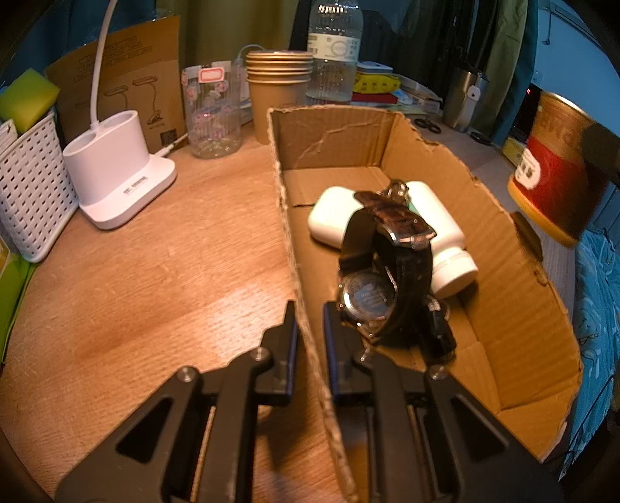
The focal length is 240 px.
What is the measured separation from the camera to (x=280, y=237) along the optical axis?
0.558 feet

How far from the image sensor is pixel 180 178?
0.208 metres

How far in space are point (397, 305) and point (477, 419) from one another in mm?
61

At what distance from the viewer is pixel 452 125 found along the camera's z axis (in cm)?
40.8

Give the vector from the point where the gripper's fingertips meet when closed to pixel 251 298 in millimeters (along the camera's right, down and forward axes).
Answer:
(-33, -6, 7)

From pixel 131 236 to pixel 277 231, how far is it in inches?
4.85

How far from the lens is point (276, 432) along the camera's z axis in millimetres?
91

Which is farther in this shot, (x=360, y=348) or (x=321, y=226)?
(x=321, y=226)

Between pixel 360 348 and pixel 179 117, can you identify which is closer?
pixel 360 348

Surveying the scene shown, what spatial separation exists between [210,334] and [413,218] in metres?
0.120

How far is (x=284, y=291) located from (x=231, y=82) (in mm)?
200

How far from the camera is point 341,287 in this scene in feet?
0.449

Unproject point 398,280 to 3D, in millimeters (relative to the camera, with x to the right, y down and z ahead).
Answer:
(37, 12, 92)

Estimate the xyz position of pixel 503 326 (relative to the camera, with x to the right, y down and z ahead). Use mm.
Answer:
(120, 47, 104)

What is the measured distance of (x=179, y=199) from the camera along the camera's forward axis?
7.41 inches

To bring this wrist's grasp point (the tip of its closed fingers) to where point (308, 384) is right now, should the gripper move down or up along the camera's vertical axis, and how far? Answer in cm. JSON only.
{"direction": "down", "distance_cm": 3.5}

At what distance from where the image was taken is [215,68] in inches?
6.20

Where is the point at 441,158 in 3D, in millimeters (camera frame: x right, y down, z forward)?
(102, -71, 152)

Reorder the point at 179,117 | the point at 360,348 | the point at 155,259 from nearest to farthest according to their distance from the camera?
the point at 360,348
the point at 155,259
the point at 179,117

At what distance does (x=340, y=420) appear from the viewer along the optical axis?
0.319ft

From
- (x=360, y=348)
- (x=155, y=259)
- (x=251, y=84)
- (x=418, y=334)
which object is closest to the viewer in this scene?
(x=360, y=348)

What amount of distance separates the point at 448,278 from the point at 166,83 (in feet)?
1.043

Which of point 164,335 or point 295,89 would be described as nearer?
point 164,335

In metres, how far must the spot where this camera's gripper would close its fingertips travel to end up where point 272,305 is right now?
0.022

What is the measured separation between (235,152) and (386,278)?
0.209 meters

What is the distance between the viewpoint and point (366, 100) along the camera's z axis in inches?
14.62

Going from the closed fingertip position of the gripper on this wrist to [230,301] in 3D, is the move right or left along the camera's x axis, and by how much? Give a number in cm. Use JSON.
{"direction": "left", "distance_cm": 4.6}
